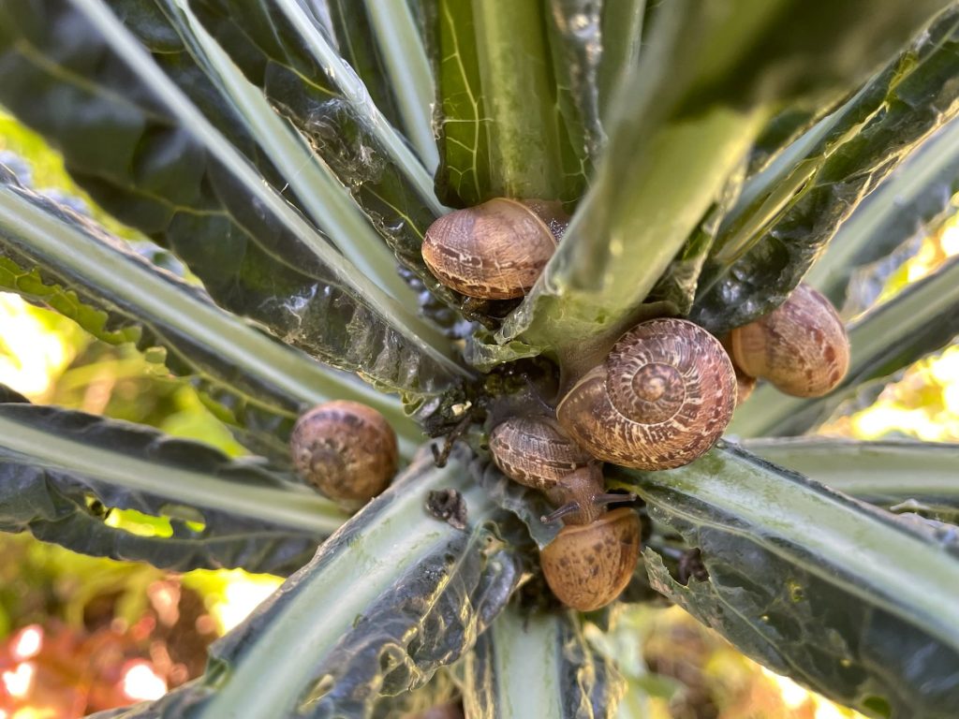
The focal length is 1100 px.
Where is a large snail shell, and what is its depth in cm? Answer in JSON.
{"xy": [654, 398], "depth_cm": 18.1}
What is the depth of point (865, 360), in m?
0.258
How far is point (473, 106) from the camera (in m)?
0.181
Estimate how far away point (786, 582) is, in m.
0.179
